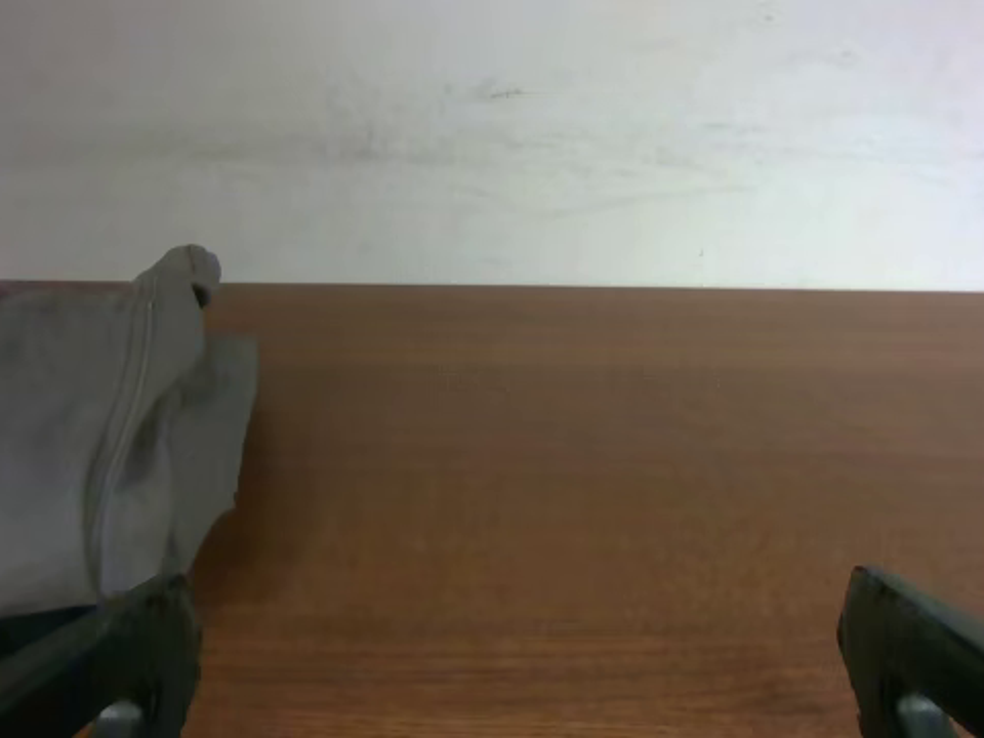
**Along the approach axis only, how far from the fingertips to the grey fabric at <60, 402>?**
7.4 inches

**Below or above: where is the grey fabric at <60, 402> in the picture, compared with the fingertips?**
Above

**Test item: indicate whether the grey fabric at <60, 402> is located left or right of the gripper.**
Left

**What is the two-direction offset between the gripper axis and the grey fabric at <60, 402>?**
8.2 inches to the left, 2.8 inches down

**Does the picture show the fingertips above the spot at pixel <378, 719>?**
Yes

